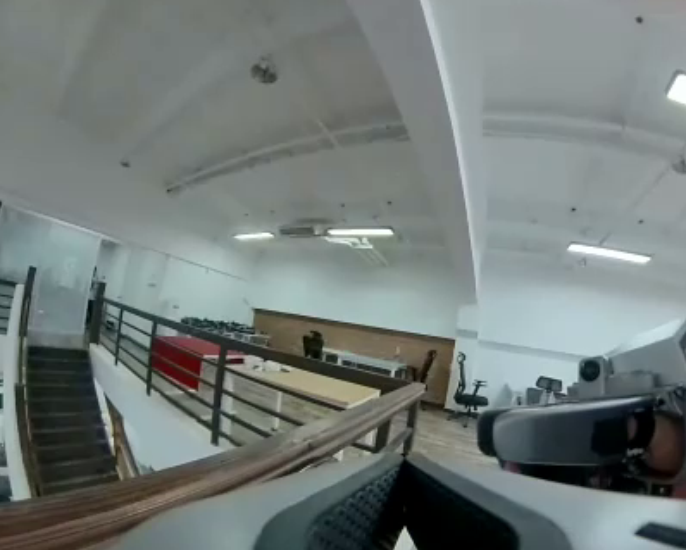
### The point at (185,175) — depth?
451 centimeters

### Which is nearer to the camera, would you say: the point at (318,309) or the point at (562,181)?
the point at (562,181)

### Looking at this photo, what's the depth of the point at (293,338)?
592 centimeters

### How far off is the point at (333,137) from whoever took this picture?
293 centimeters

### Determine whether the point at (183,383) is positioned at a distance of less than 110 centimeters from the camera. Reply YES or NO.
NO

